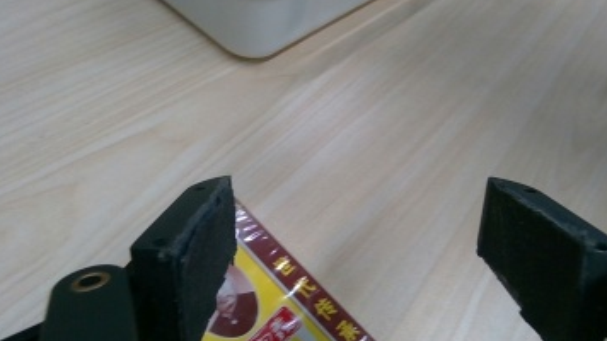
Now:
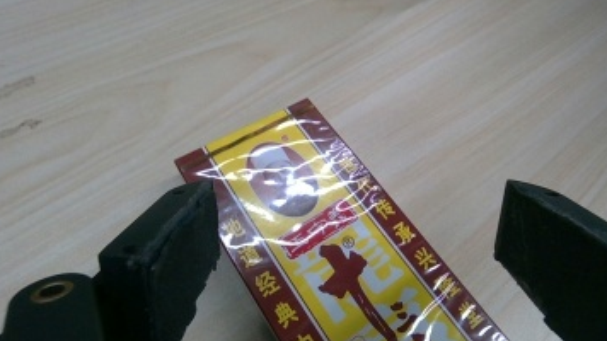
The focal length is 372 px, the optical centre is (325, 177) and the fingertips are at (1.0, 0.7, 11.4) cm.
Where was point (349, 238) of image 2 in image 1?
out of view
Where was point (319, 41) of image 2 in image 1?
[238, 118]
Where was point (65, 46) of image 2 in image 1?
out of view
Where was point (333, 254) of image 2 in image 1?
out of view
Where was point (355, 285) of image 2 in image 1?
out of view
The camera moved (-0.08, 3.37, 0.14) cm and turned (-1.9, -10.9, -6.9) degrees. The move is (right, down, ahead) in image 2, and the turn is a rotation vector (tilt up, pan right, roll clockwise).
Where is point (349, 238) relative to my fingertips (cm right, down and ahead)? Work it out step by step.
Same point in image 1: out of view, so can't triangulate
Depth ≈ 12.7 cm
Right of the camera = (x - centre x) · depth / focal length = (349 - 325) · 12.7 / 372 = 0.8 cm
Down from the camera = (y - centre y) · depth / focal length = (238 - 177) · 12.7 / 372 = 2.1 cm
From the fingertips = (right, down, depth) - fingertips = (0.8, 2.1, 12.7) - (1.0, 0.7, 11.4) = (-0.2, 1.4, 1.3) cm
If I closed now, would that point be between the fingertips? maybe
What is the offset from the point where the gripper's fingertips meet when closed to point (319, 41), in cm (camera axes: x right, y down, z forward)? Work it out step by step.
Same point in image 1: (238, 118)
Lens distortion: small
Without the rotation = (238, 118) rotated by (1.9, 10.9, 6.9) degrees = (318, 101)
Shift in y = 101 - 41 = 60 px
Pixels from centre = 101 - 177 = -76 px
Depth = (focal length · move down - pixels from centre · move ahead) / shift = (372 · 3.37 - (-76) · 0.14) / 60 = (1253.64 - (-10.64)) / 60 = 1264.28 / 60 = 21.1 cm
Right of the camera = (x - centre x) · depth / focal length = (319 - 325) · 21.1 / 372 = -0.3 cm
Down from the camera = (y - centre y) · depth / focal length = (41 - 177) · 21.1 / 372 = -7.7 cm
From the fingertips = (right, down, depth) - fingertips = (-0.3, -7.7, 21.1) - (1.0, 0.7, 11.4) = (-1.3, -8.4, 9.7) cm
If I closed now, would that point be between the fingertips? no
